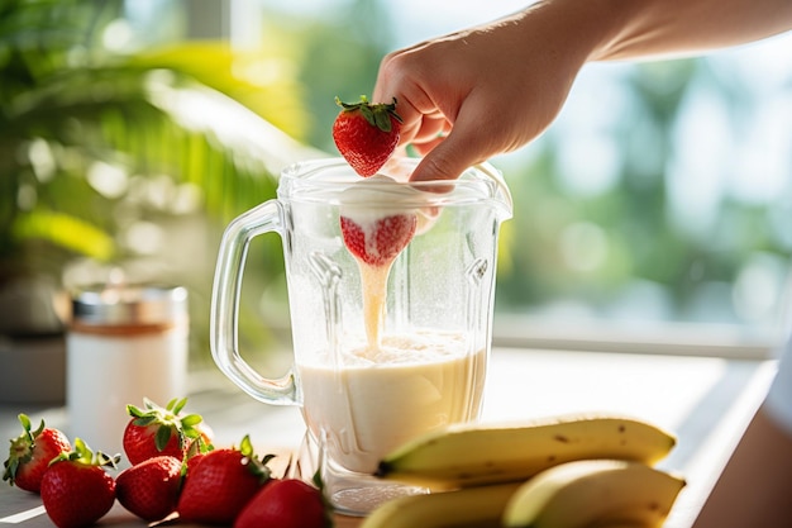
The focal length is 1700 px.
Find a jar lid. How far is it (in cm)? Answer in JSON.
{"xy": [128, 304], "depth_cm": 127.6}
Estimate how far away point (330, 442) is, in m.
1.017
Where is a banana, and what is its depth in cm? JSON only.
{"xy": [520, 448], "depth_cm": 92.1}
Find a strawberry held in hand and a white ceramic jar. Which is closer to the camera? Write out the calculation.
Strawberry held in hand: pixel (366, 134), depth ≈ 99.1 cm
White ceramic jar: pixel (123, 357), depth ≈ 127.5 cm
Compare the depths: 99.1 < 127.5
Answer: strawberry held in hand
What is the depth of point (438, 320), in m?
1.015
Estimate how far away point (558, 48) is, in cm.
108.1
